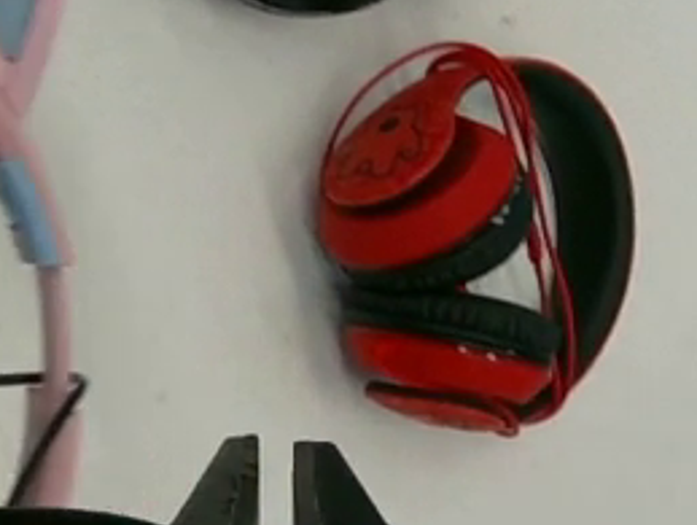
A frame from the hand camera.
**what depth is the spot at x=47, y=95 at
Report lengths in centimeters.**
38.7 cm.

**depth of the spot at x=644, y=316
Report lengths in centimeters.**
58.9 cm.

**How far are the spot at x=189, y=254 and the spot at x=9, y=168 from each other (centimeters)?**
23.9 cm.

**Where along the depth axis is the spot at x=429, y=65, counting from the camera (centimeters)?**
45.6 cm.

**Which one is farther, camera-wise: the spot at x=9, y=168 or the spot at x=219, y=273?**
The spot at x=219, y=273.

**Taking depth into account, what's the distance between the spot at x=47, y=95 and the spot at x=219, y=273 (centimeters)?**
9.9 cm.

